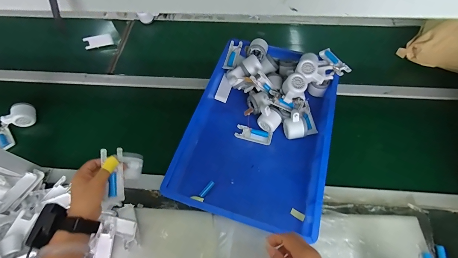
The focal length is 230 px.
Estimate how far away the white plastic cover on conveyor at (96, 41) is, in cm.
89.7
